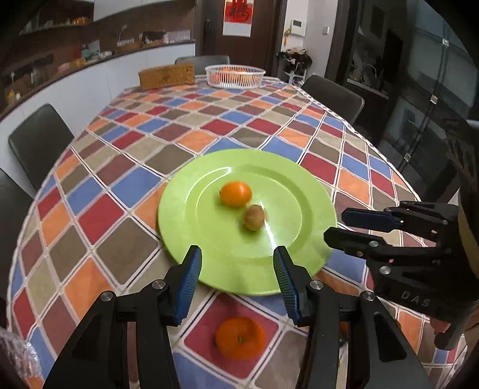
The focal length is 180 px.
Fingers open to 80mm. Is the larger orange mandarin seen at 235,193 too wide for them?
no
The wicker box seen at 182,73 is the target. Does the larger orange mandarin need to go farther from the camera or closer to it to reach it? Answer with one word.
farther
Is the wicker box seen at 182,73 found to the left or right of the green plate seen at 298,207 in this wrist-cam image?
left
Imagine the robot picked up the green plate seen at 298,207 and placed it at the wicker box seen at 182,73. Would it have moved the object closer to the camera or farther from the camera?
farther
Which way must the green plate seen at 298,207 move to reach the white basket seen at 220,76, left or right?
left
